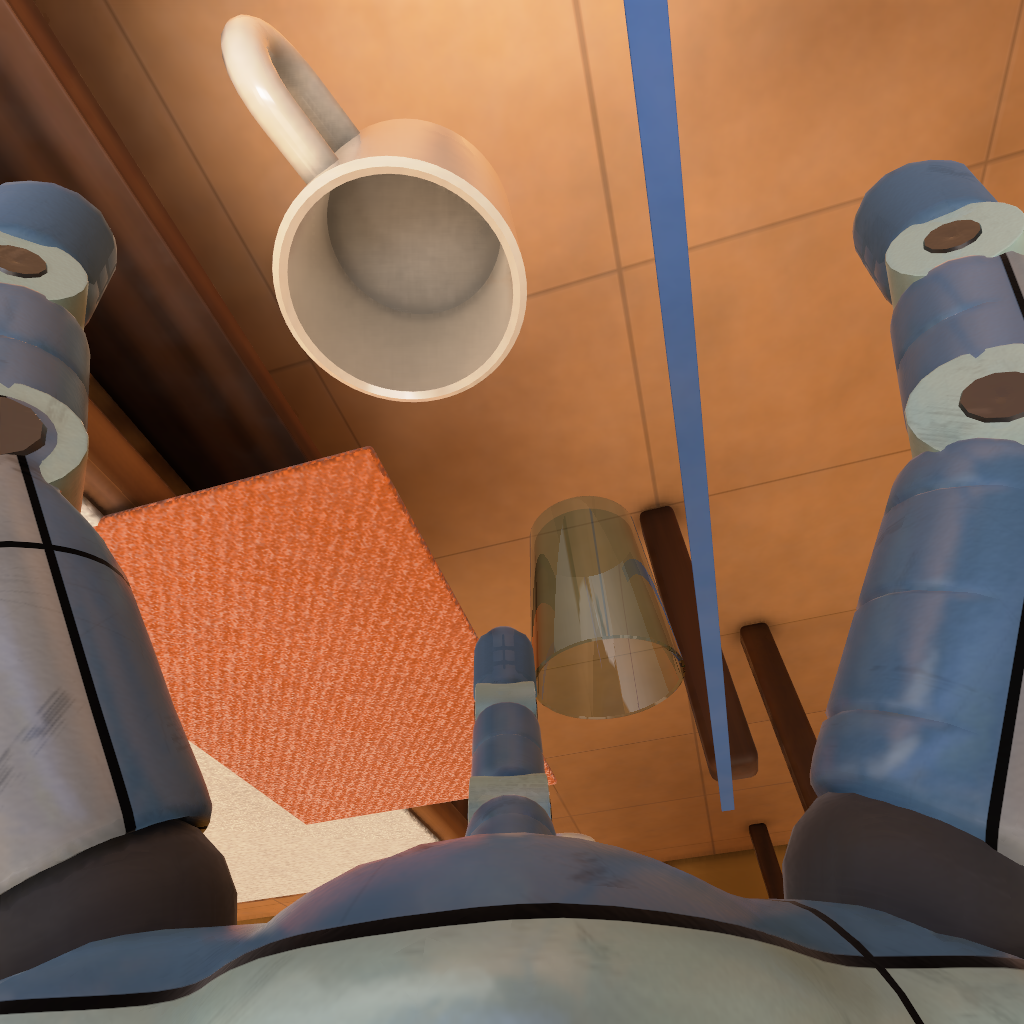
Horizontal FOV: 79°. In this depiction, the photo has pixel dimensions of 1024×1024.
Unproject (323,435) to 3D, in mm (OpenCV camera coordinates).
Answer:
(-239, -97, 781)

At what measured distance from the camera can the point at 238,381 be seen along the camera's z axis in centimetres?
44.9

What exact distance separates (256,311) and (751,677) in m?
1.08

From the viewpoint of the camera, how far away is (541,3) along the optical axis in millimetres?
501

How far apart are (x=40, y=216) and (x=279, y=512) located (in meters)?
0.22

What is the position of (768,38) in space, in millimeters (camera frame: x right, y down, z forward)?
(218, -403, 523)

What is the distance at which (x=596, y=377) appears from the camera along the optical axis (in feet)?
2.43

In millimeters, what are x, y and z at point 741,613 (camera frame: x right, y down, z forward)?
(402, 178, 1078)

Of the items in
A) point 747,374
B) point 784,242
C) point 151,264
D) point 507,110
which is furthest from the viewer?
point 747,374

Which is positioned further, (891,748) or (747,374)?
(747,374)

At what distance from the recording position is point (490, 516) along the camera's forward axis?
35.08 inches

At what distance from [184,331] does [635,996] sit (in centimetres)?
48.0

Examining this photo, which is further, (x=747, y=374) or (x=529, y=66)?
(x=747, y=374)

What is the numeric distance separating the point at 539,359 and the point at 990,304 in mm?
665

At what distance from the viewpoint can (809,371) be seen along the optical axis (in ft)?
2.46

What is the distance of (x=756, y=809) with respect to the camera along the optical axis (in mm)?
1696

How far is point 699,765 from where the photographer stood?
1489 millimetres

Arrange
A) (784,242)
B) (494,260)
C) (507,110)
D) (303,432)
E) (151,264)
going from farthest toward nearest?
(784,242)
(507,110)
(303,432)
(151,264)
(494,260)

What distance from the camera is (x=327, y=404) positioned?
75.0cm

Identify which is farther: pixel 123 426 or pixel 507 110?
pixel 507 110

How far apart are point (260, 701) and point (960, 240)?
1.443ft

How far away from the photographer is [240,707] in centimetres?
42.3
